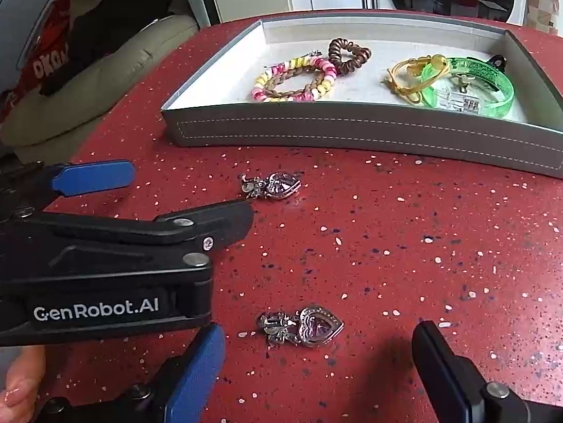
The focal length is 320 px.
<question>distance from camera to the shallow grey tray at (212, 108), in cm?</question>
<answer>18.5 cm.</answer>
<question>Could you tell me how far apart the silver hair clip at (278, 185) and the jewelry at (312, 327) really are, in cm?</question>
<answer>8.6 cm.</answer>
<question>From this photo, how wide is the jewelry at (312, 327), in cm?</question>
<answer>1.4 cm.</answer>
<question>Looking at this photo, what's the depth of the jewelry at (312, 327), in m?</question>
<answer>0.130 m.</answer>
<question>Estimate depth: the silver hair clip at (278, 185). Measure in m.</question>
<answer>0.178 m.</answer>
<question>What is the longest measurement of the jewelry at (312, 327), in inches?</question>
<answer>1.3 in.</answer>
